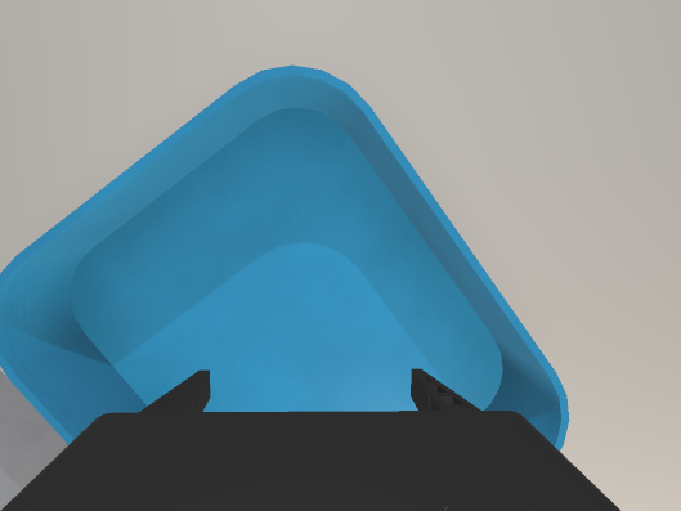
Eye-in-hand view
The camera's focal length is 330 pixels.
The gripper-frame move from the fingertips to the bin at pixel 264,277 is 0.028 m left, 0.031 m up and 0.069 m forward.
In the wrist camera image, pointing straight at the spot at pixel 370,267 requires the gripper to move up.
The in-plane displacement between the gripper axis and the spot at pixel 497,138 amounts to 0.113 m right and 0.116 m up.
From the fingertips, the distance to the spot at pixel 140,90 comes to 0.186 m.
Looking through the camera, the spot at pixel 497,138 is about 0.201 m away.
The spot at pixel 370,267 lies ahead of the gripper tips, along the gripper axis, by 0.069 m.
